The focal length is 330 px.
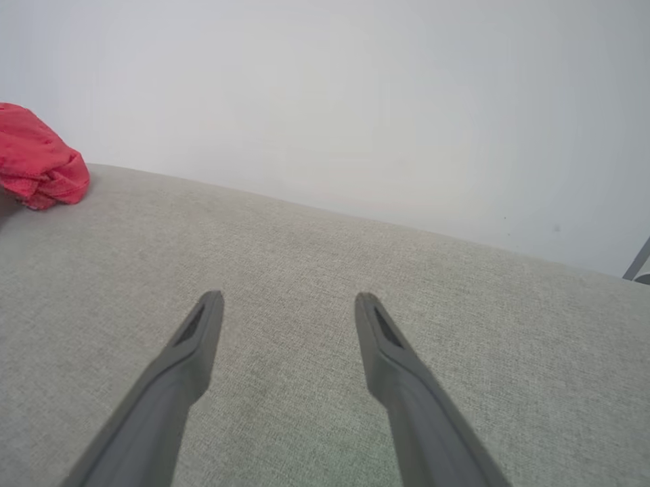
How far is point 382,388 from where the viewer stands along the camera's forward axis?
8.1 cm

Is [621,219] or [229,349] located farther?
[621,219]

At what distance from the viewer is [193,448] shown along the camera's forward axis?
0.143 m

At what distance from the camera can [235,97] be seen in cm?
54.9

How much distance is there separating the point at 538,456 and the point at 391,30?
1.512 feet

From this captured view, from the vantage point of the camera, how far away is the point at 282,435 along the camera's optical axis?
15.2cm

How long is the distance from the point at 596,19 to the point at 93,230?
1.820 ft

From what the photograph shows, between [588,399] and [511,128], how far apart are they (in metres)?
0.356

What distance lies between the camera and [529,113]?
0.430 metres

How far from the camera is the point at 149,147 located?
26.32 inches

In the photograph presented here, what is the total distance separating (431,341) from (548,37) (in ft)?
1.269

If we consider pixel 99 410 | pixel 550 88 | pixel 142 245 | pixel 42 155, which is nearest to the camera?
pixel 99 410

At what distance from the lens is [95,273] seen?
0.776ft

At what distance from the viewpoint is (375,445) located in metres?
0.153

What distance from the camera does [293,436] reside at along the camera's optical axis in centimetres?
15.2

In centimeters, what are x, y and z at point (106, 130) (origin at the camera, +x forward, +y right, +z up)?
(68.7, -48.5, 25.2)

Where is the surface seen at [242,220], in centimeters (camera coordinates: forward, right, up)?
(32.4, -8.1, 2.2)

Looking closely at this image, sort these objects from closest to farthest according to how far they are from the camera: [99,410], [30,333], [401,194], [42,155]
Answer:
1. [99,410]
2. [30,333]
3. [42,155]
4. [401,194]

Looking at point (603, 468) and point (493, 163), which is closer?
point (603, 468)

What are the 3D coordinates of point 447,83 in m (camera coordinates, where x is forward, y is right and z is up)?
(0.443, 0.154, 0.204)

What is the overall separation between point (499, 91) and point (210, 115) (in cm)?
44.7

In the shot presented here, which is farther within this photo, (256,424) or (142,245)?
(142,245)

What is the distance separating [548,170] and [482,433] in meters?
0.398
